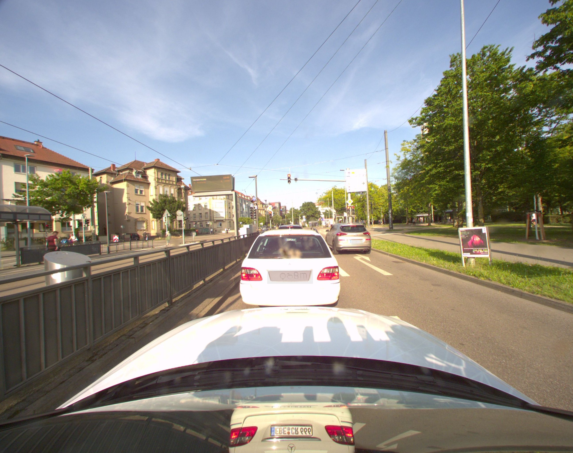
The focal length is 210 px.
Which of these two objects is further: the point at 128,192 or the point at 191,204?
the point at 191,204

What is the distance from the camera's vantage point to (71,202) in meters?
29.8

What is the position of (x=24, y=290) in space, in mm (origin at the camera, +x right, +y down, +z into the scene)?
(-7884, 1905, 6346)

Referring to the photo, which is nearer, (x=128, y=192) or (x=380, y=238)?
(x=380, y=238)

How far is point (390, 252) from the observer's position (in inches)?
417

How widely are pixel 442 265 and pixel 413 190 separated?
1693 centimetres

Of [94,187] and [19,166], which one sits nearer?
[94,187]

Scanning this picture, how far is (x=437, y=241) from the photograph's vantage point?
1271cm

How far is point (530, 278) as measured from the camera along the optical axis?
478 centimetres

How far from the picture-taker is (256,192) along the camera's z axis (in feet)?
46.2

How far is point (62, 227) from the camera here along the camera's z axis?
1337 inches

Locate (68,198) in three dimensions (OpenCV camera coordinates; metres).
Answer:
(-29.21, -3.53, 28.20)

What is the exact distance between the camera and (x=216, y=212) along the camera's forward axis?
244 ft

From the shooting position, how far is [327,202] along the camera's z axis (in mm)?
68720

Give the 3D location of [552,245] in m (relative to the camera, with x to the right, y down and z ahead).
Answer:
(10.78, 0.82, 8.81)

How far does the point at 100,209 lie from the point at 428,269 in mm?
60104

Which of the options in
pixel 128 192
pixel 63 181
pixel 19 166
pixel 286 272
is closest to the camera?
pixel 286 272

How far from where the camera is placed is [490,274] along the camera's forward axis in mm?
5490

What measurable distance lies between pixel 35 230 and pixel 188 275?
152 feet

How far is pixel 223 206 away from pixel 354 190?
209ft

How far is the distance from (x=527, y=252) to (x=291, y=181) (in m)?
15.0

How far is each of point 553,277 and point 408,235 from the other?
14191 millimetres

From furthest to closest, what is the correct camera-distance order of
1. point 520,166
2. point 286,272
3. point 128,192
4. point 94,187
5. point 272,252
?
point 128,192, point 94,187, point 520,166, point 272,252, point 286,272
